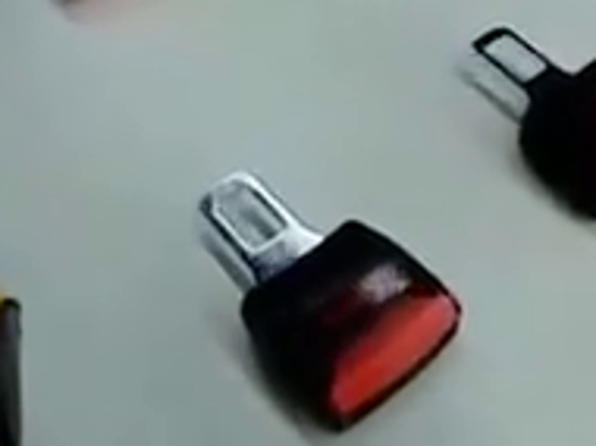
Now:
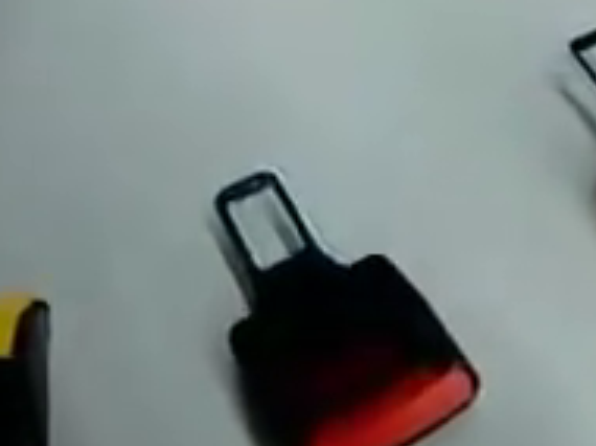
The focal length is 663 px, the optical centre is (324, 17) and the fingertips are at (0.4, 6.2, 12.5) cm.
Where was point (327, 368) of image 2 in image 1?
[333, 311]
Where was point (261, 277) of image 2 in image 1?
[254, 260]
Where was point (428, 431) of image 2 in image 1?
[428, 358]
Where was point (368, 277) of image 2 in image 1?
[347, 240]
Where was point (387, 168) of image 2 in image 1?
[335, 160]
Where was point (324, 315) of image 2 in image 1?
[320, 270]
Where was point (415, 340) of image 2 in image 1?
[403, 284]
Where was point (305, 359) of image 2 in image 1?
[312, 317]
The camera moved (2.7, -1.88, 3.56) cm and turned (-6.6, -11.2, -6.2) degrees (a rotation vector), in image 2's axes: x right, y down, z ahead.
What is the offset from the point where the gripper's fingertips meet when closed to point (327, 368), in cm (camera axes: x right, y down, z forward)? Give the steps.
Match in image 1: (333, 311)
Lens distortion: too large to triangulate
Estimated depth ≈ 13.3 cm
Right of the camera ≈ 0.1 cm
Down from the camera ≈ 7.8 cm
Offset = (right, down, depth) − fingertips = (0.1, 7.8, 13.3) − (0.4, 6.2, 12.5) = (-0.3, 1.6, 0.8) cm
Between the fingers? maybe
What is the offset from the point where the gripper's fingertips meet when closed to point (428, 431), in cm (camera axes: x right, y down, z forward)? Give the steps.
Match in image 1: (428, 358)
Lens distortion: too large to triangulate
Estimated depth ≈ 13.7 cm
Right of the camera ≈ 2.5 cm
Down from the camera ≈ 10.1 cm
Offset = (right, down, depth) − fingertips = (2.5, 10.1, 13.7) − (0.4, 6.2, 12.5) = (2.1, 3.9, 1.2) cm
Between the fingers? no
